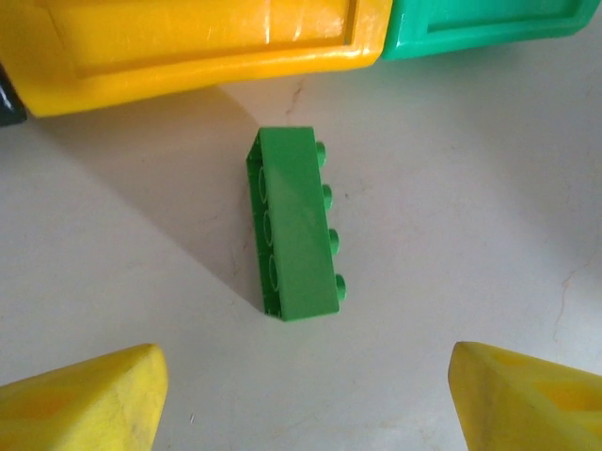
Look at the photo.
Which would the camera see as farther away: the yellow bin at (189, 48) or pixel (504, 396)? yellow bin at (189, 48)
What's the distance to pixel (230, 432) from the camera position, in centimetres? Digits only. 13.2
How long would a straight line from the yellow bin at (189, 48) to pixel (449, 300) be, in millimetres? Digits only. 145
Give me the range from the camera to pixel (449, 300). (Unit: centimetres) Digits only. 16.7
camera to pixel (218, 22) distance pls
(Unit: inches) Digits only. 4.4
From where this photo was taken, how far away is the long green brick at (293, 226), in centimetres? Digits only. 11.9
